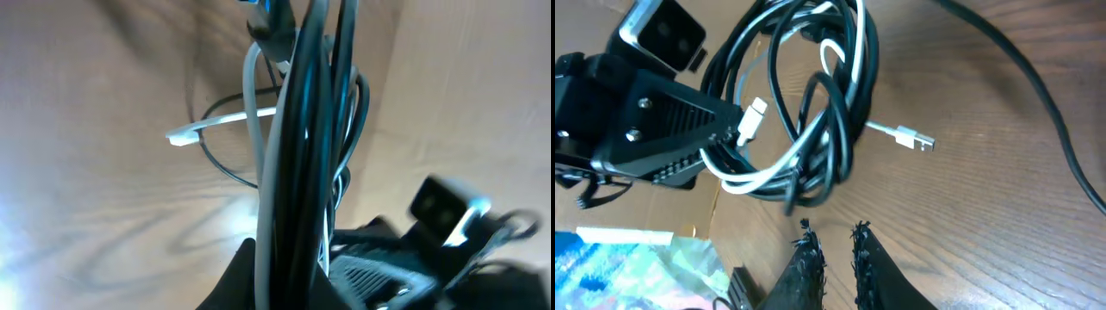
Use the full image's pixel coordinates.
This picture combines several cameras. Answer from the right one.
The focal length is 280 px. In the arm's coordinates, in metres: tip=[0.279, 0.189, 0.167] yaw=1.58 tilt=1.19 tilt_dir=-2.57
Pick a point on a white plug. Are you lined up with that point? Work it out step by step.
White plug: pixel (753, 116)
Spot straight below the gripper: (1035, 278)
Error right in the image ≈ -0.047 m
Error up in the image ≈ 0.076 m
Image right, in the arm's axes = (cos(yaw), sin(yaw)) = (cos(1.58), sin(1.58)) = (-0.009, 1.000)
Image up, in the arm's axes = (-sin(yaw), cos(yaw)) = (-1.000, -0.009)
Move = error right * image right + error up * image up = -0.047 * (-0.009, 1.000) + 0.076 * (-1.000, -0.009) = (-0.076, -0.048) m
Goal = tip + move = (0.279, 0.189) + (-0.076, -0.048) = (0.203, 0.141) m
Distance to move = sqrt((-0.076)^2 + (-0.048)^2) = 0.090 m
Lined up (within 0.02 m)? 0.090 >= 0.02, so no
